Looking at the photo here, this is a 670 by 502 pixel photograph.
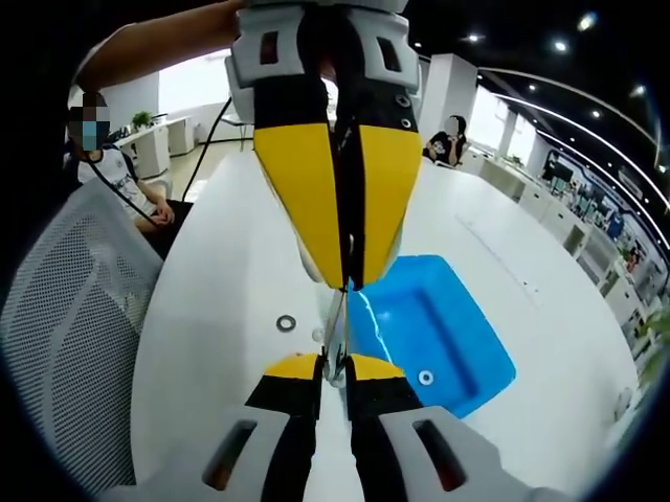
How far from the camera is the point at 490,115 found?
11.365 feet

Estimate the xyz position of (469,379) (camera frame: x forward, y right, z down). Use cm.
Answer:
(17.0, 13.4, 12.6)

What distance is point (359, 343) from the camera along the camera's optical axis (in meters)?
0.195

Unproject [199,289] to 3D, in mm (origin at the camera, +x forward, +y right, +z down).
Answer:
(219, -159, 39)

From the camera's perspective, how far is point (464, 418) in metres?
0.141

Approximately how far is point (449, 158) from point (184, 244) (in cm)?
234.5

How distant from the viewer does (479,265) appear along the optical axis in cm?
33.3

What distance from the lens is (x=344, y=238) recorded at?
0.064 metres

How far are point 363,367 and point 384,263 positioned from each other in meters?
0.052

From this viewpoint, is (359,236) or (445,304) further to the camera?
(445,304)

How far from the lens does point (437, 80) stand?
2.862m

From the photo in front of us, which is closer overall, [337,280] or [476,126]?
[337,280]

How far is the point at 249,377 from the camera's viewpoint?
6.26 inches

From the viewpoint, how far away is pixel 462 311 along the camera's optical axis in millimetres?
200

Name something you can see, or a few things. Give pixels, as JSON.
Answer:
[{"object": "thin metal tweezers", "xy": [335, 329]}]

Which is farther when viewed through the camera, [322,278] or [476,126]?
[476,126]

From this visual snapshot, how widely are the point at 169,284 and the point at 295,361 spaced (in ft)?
0.728

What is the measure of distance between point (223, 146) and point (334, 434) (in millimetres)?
4443
